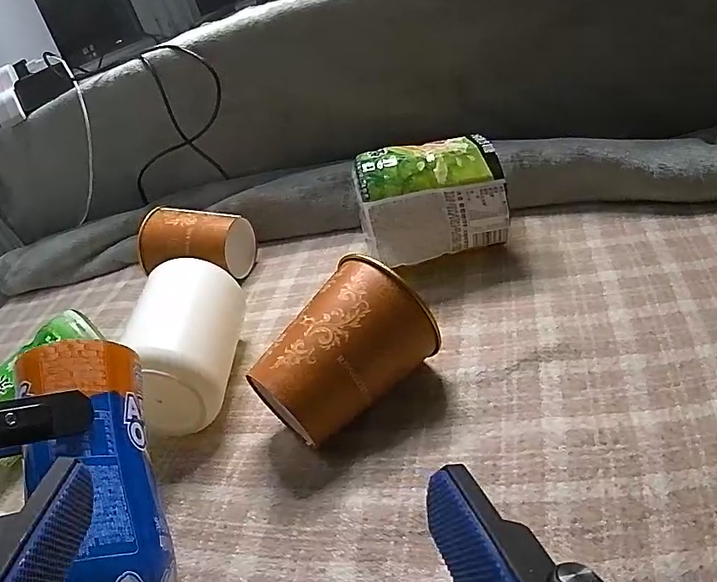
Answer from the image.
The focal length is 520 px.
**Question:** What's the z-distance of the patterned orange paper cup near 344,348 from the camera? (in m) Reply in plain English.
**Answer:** I'd estimate 0.241 m.

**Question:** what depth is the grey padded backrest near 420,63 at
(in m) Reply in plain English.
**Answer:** Its depth is about 0.389 m.

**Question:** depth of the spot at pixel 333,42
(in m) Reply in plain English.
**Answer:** I'd say 0.388 m.

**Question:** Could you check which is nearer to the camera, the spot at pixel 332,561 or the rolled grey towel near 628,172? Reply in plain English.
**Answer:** It looks like the spot at pixel 332,561 is nearer.

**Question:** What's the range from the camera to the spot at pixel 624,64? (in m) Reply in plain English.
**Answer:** Estimated at 0.352 m.

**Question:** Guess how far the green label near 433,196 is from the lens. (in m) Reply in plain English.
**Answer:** Its depth is about 0.320 m.

